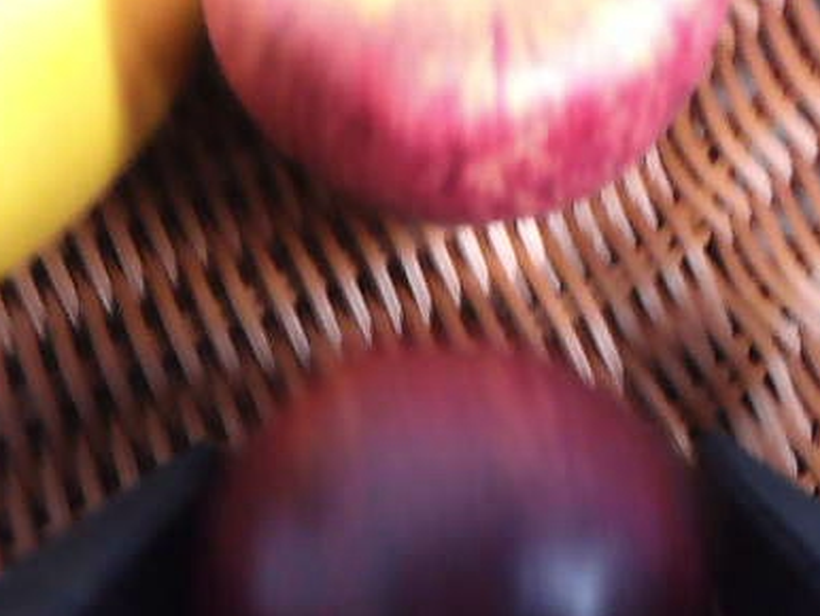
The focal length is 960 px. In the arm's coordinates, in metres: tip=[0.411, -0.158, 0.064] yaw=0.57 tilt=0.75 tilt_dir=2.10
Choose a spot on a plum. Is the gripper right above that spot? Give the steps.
Plum: pixel (457, 553)
Where the gripper would land: (470, 464)
Gap right in the image ~ -0.003 m
Gap up in the image ~ -0.014 m
Image right, in the arm's axes = (cos(yaw), sin(yaw)) = (cos(0.57), sin(0.57)) = (0.842, 0.540)
Image up, in the arm's axes = (-sin(yaw), cos(yaw)) = (-0.540, 0.842)
Move = gap right * image right + gap up * image up = -0.003 * (0.842, 0.540) + (-0.014) * (-0.540, 0.842) = (0.005, -0.013) m
Target = tip + move = (0.411, -0.158) + (0.005, -0.013) = (0.416, -0.171) m
Distance to move = sqrt(0.005**2 + (-0.013)**2) = 0.014 m
Lined up (within 0.02 m)? 0.014 < 0.02, so yes
